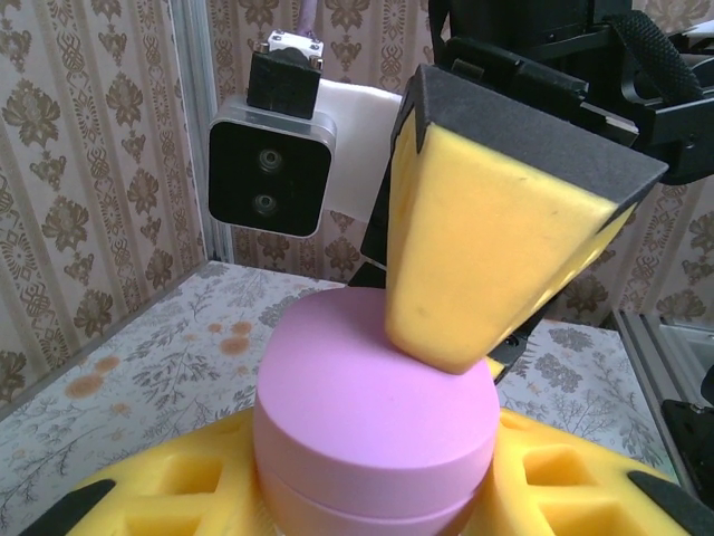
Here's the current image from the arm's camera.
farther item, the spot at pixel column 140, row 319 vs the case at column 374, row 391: the spot at pixel column 140, row 319
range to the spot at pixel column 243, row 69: 70.8 cm
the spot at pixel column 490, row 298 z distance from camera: 6.8 cm
